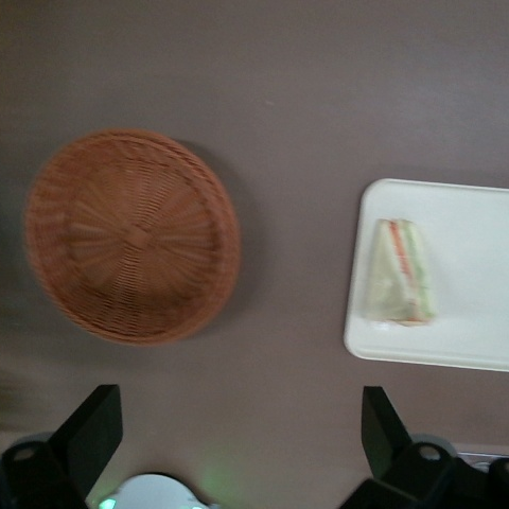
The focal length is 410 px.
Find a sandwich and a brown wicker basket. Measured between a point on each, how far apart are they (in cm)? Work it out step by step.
Sandwich: pixel (400, 271), depth ≈ 54.4 cm
Brown wicker basket: pixel (132, 237), depth ≈ 58.8 cm
Offset across the image ≈ 37.4 cm
Depth offset = 58.8 − 54.4 = 4.4 cm
Straight-line distance = √(offset across the image² + depth offset²) = √(37.4² + 4.4²) = 37.7 cm
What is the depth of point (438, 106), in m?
0.533
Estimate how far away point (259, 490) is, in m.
0.697
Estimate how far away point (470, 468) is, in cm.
10.7
